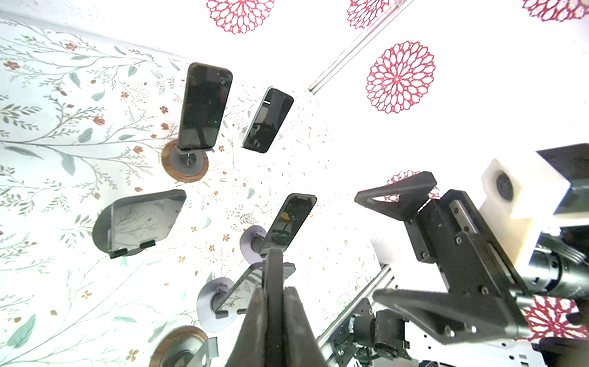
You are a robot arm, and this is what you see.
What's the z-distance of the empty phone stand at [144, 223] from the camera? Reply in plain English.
From the viewpoint of this photo, the empty phone stand at [144, 223] is 251 mm away.
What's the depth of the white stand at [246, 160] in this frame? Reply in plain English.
The range from the camera to the white stand at [246, 160] is 533 mm.
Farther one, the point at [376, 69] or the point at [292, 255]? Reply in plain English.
Measured from the camera, the farther of the point at [376, 69] and the point at [292, 255] is the point at [376, 69].
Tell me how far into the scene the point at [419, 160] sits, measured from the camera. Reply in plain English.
The depth of the point at [419, 160] is 675 mm.
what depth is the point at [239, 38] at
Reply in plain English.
The z-distance from the camera to the point at [239, 38] is 576 mm.
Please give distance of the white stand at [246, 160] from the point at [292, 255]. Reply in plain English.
The white stand at [246, 160] and the point at [292, 255] are 256 mm apart.
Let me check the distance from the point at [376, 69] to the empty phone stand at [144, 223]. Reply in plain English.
The vector from the point at [376, 69] to the empty phone stand at [144, 223] has a length of 827 mm.
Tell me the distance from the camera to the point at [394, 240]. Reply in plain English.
In camera coordinates, the point at [394, 240] has a depth of 764 mm.
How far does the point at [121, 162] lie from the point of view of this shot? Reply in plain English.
Relative to the camera, the point at [121, 162] sits at a depth of 368 mm.
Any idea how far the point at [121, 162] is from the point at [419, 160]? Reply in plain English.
Measured in 3D, the distance from the point at [121, 162] to the point at [419, 160] is 808 mm.
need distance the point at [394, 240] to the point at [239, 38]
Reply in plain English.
Between the point at [394, 240] and the point at [239, 38], the distance is 818 mm.
